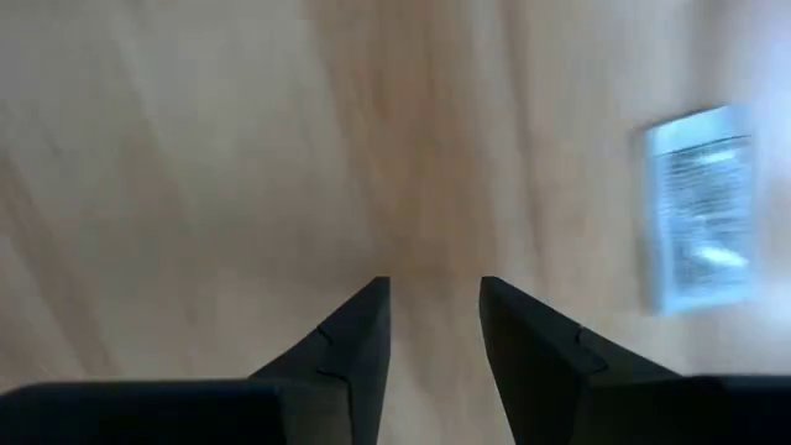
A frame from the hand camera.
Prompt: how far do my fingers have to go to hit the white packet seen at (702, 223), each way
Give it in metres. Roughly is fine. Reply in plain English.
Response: The fingertips need to go 0.08 meters right, 0.01 meters up and 0.02 meters forward.

